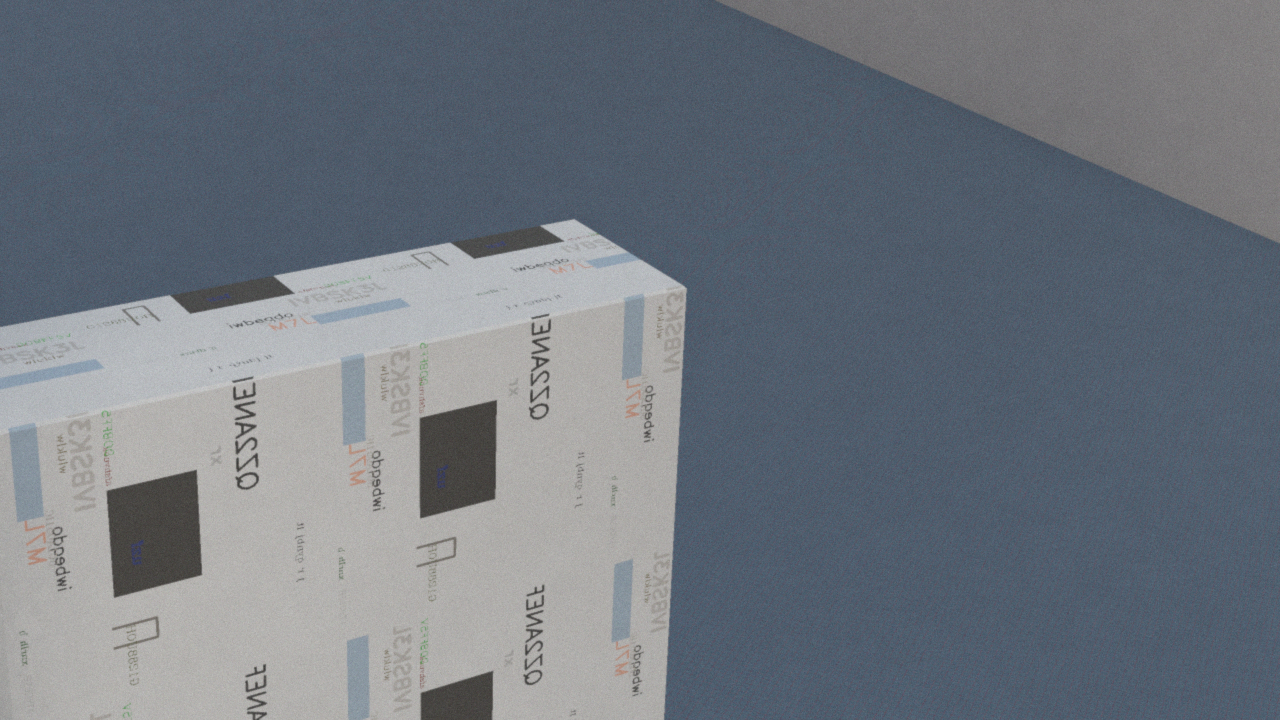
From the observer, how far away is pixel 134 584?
52.6 centimetres

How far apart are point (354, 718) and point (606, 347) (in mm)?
120

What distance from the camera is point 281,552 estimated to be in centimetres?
54.6

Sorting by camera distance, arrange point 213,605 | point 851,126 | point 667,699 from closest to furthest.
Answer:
1. point 213,605
2. point 667,699
3. point 851,126

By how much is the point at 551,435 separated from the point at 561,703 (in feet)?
0.286

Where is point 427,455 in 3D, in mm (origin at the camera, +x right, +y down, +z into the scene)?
(-55, 25, 560)

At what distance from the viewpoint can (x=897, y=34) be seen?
4479 mm

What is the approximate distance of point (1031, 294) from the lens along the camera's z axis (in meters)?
3.448

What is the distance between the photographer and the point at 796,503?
2769mm

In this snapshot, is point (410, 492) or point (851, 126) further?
point (851, 126)

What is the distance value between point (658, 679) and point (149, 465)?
7.32 inches

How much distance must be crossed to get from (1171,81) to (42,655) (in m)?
3.549

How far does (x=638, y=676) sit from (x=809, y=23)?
165.30 inches

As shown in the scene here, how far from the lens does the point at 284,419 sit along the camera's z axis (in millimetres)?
532

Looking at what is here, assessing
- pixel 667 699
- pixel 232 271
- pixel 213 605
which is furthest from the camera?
pixel 232 271

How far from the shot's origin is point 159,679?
0.540m

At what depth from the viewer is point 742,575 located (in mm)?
2595

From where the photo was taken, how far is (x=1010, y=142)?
4150mm

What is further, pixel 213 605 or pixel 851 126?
pixel 851 126

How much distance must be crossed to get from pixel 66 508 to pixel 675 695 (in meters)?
1.881

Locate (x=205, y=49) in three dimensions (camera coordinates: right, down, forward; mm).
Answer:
(-906, -648, 4503)

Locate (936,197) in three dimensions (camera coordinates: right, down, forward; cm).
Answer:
(52.9, -29.0, 384.8)
